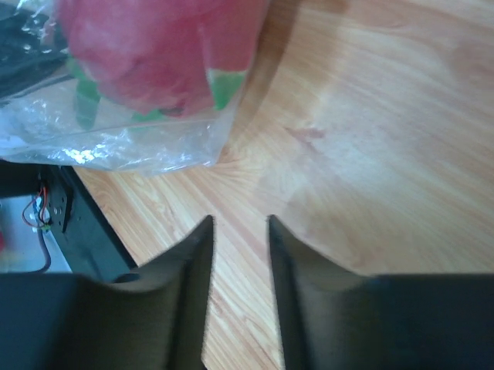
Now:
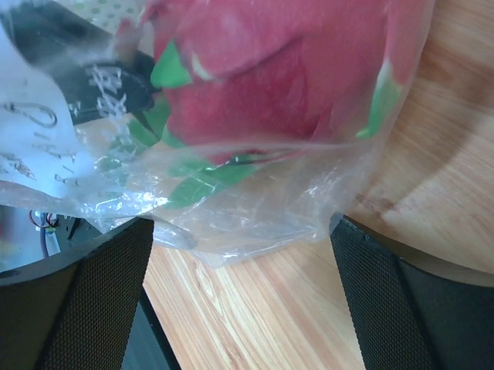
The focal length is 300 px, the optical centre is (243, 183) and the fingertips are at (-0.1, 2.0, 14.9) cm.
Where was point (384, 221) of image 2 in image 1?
[314, 149]
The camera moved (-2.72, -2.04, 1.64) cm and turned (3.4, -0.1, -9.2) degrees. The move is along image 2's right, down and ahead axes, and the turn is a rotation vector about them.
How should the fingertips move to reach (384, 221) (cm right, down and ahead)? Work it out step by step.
Match in image 1: (314, 149)
Lens distortion: small
Corrected for the turn = (314, 149) rotated by (-3.4, 0.1, 9.2) degrees = (317, 179)
Shift in x = 317 - 384 = -67 px
Pixels from centre = 317 - 243 = 74 px
Depth = (focal length · move right - pixels from centre · move ahead) / shift = (300 · (-2.72) - 74 · 1.64) / (-67) = (-816 - 121.36) / (-67) = -937.36 / (-67) = 14.0 cm
Right of the camera = (x - centre x) · depth / focal length = (384 - 243) · 14.0 / 300 = 6.6 cm
Down from the camera = (y - centre y) · depth / focal length = (221 - 183) · 14.0 / 300 = 1.8 cm
Offset = (right, down, depth) - fingertips = (6.6, 1.8, 14.0) - (-0.1, 2.0, 14.9) = (6.7, -0.2, -0.9) cm
Between the fingers? no
